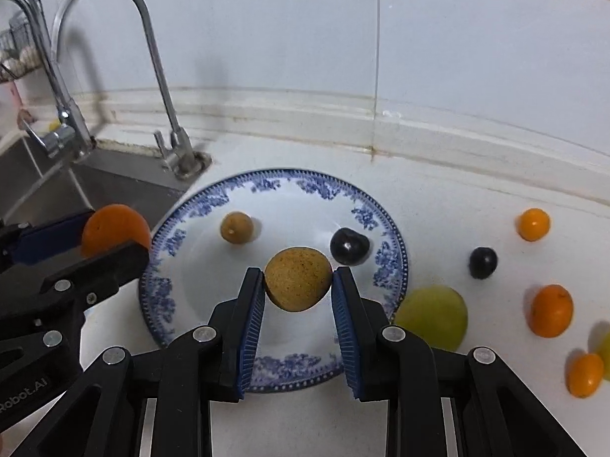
**Question:** Which is farther out, the speckled tan fruit or the white bench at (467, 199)?
**Answer:** white bench

**Question:** Quick one: is the speckled tan fruit under 1.5cm wide? Yes or no?
**Answer:** no

**Question:** How far does the speckled tan fruit at (297, 278) sit from the white bench? [centimeters] Roughly is fine. Number only.
**Answer:** 25

